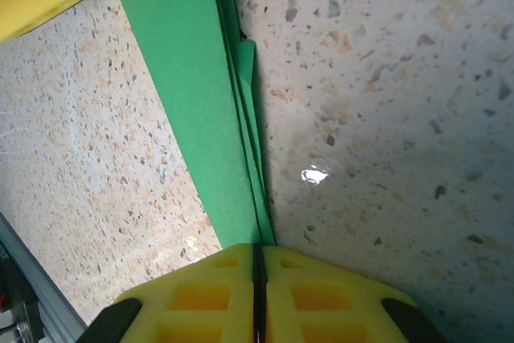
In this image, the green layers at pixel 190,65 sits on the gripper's left.
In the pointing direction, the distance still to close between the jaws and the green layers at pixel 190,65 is 2.4 cm.
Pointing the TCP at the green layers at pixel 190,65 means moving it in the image up.
